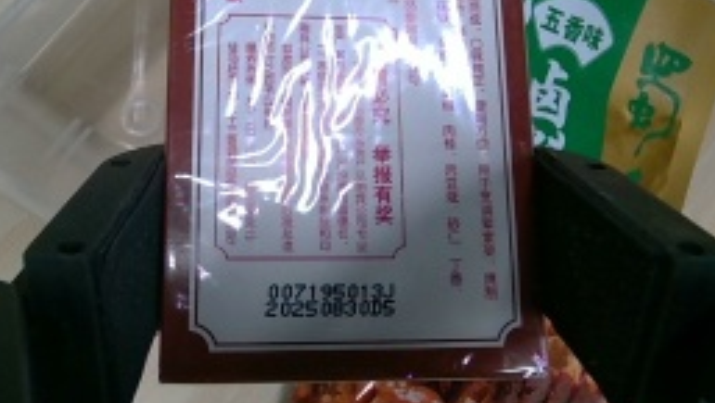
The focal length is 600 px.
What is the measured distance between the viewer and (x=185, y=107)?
0.083m

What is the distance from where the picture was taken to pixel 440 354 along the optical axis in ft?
0.277

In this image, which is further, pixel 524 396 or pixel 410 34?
pixel 524 396

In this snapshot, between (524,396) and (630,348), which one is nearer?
(630,348)

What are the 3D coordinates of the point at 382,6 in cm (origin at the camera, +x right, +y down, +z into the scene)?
(0.4, -2.9, 9.0)

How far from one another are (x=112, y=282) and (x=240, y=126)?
2.8cm

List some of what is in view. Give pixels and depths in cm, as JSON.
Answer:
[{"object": "box", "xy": [346, 107], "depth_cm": 8.7}]

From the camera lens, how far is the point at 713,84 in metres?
0.279

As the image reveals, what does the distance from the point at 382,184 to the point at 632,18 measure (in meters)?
0.209

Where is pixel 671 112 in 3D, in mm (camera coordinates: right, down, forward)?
(136, -39, 272)

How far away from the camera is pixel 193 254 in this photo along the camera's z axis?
8.0cm

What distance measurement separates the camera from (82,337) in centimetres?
6.6

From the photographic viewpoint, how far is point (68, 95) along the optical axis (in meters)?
0.183

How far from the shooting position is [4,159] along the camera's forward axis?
111mm

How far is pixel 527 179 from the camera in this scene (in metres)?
0.091

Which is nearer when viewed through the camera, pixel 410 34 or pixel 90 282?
pixel 90 282

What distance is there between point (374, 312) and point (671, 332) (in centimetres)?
3.5

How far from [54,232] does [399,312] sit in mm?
45
